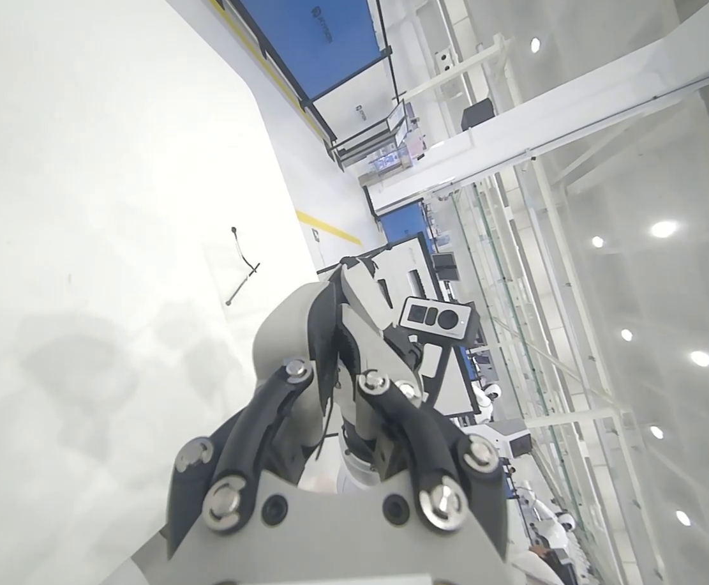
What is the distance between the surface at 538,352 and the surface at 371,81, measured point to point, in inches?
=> about 158.1 inches
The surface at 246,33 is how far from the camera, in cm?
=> about 166.2 centimetres
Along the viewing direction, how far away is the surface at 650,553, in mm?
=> about 3964 millimetres
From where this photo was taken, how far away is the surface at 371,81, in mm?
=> about 2193 millimetres
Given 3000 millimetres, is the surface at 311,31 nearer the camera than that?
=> yes
